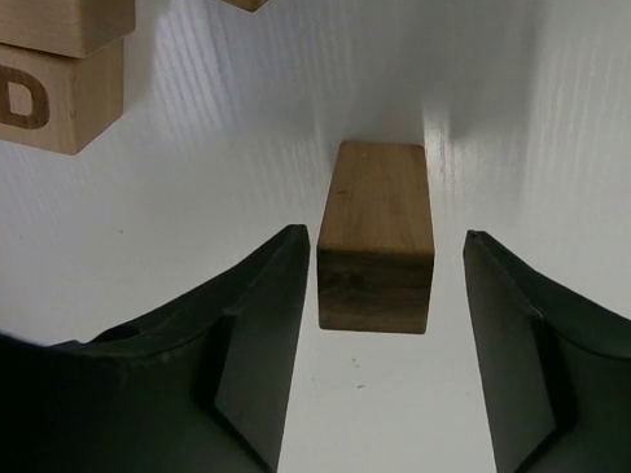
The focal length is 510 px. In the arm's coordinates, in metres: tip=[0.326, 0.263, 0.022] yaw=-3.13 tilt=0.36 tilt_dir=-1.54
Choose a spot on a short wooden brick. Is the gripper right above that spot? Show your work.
Short wooden brick: at (376, 227)
Spot straight below the gripper: (382, 242)
Offset right in the image ~ -0.002 m
Offset up in the image ~ 0.014 m
Image right, in the arm's axes = (cos(yaw), sin(yaw)) = (cos(-3.13), sin(-3.13)) = (-1.000, -0.012)
Image up, in the arm's axes = (-sin(yaw), cos(yaw)) = (0.012, -1.000)
Move = offset right * image right + offset up * image up = -0.002 * (-1.000, -0.012) + 0.014 * (0.012, -1.000) = (0.002, -0.014) m
Target = tip + move = (0.326, 0.263) + (0.002, -0.014) = (0.328, 0.249) m
Length of the move = sqrt(0.002**2 + (-0.014)**2) = 0.014 m
Lined up (within 0.02 m)? 0.014 < 0.02, so yes
